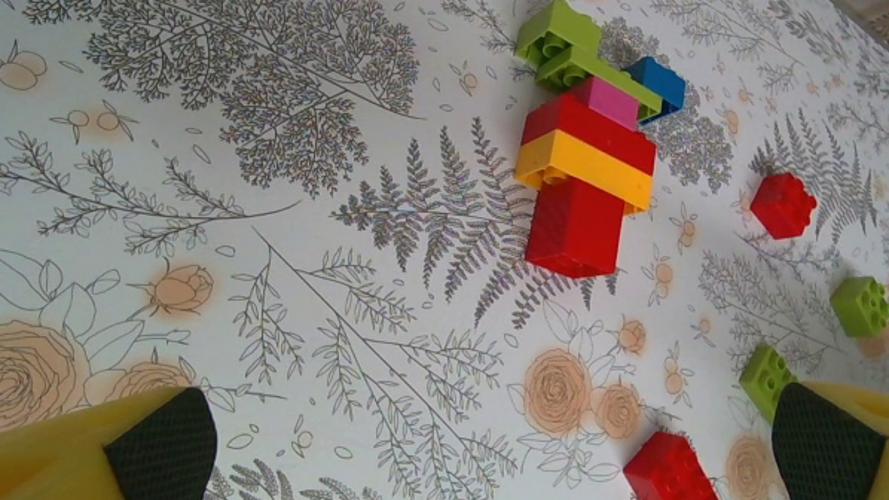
Prompt: In terms of the image's left and right, which way does the green brick at (x=860, y=304) go to reach the magenta brick at (x=610, y=101)?
Options: right | left
Response: left

Prompt: Which way does the magenta brick at (x=610, y=101) have to go in the picture to reach the green brick at (x=860, y=304)? Up or down?
Options: up | down
Response: down

